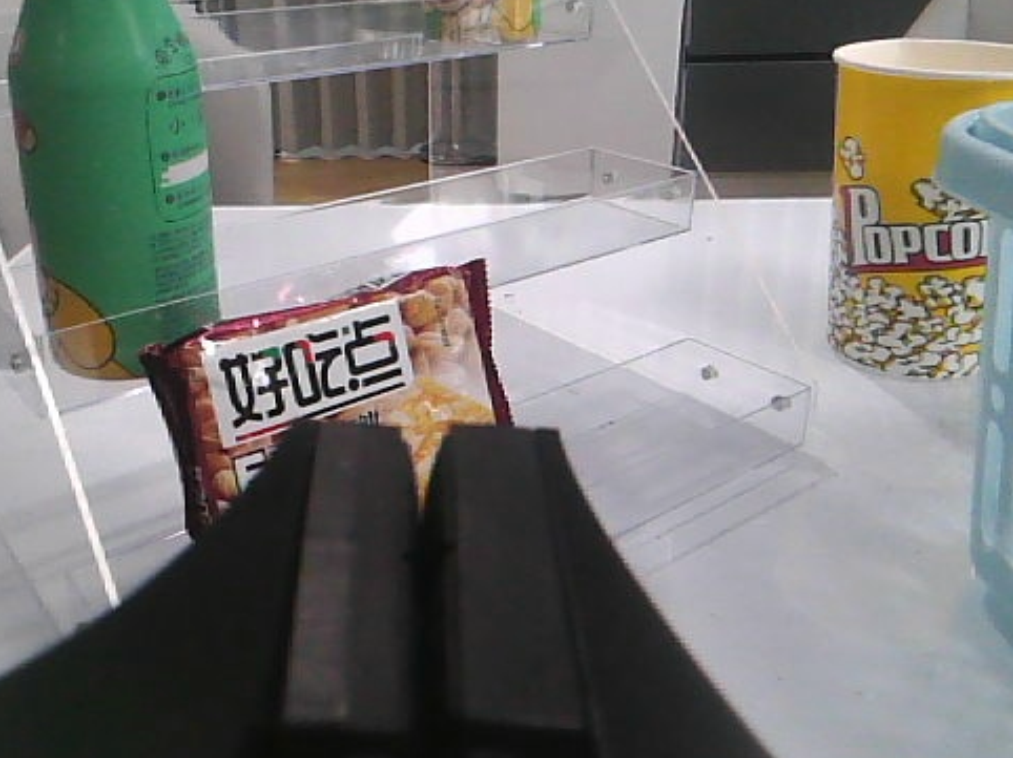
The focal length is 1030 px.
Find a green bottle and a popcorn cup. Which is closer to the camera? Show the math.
Green bottle: pixel (104, 80), depth ≈ 34.7 cm
Popcorn cup: pixel (908, 242), depth ≈ 55.9 cm
Compare the depths: 34.7 < 55.9
Answer: green bottle
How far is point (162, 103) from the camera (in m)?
0.357
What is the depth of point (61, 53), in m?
0.345
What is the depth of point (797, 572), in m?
0.428
